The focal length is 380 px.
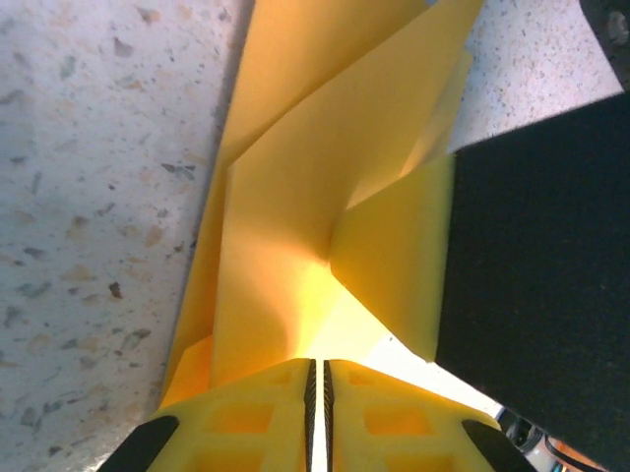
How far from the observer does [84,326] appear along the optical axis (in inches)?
2.77

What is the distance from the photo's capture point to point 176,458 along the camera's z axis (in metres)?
0.053

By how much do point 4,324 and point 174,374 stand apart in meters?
0.035

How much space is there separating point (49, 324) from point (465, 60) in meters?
0.145

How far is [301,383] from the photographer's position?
75mm

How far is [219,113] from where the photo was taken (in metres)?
0.078

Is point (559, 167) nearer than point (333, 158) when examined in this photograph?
Yes

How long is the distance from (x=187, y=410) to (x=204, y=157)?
4.8cm

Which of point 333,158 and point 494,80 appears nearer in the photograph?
point 333,158

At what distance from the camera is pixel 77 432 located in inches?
2.94

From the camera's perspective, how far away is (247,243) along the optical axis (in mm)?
86

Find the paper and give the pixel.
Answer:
(295,197)

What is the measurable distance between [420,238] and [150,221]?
0.167 ft

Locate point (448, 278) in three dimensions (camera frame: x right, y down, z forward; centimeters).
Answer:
(2.2, 0.7, 6.3)

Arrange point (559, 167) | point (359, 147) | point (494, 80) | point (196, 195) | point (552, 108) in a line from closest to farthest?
point (559, 167)
point (196, 195)
point (359, 147)
point (494, 80)
point (552, 108)

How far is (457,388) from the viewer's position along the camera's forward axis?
0.734ft

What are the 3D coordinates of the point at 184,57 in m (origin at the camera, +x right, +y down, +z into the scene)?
(-0.024, -0.033, 0.070)

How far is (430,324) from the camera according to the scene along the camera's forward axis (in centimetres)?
6.5
